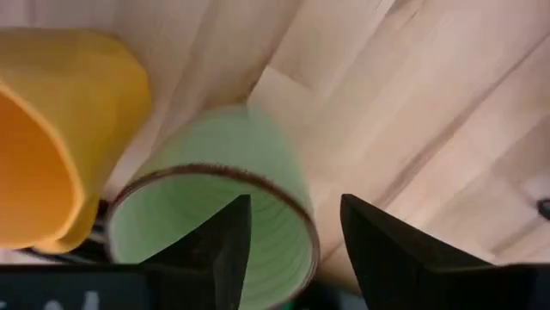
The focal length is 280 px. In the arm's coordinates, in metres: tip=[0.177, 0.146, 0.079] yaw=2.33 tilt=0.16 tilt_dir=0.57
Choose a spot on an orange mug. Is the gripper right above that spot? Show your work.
Orange mug: at (59, 129)
Going straight down, the gripper lands at: (299, 203)
Error right in the image ≈ -0.088 m
Error up in the image ≈ 0.030 m
Image right, in the arm's axes = (cos(yaw), sin(yaw)) = (cos(2.33), sin(2.33)) = (-0.688, 0.725)
Image up, in the arm's axes = (-sin(yaw), cos(yaw)) = (-0.725, -0.688)
Move = error right × image right + error up × image up = -0.088 × (-0.688, 0.725) + 0.030 × (-0.725, -0.688) = (0.039, -0.084) m
New position = tip + move = (0.177, 0.146) + (0.039, -0.084) = (0.216, 0.062) m
Length of the move = √(0.039² + (-0.084)²) = 0.093 m
Lined up (within 0.02 m)? 0.093 ≥ 0.02, so no
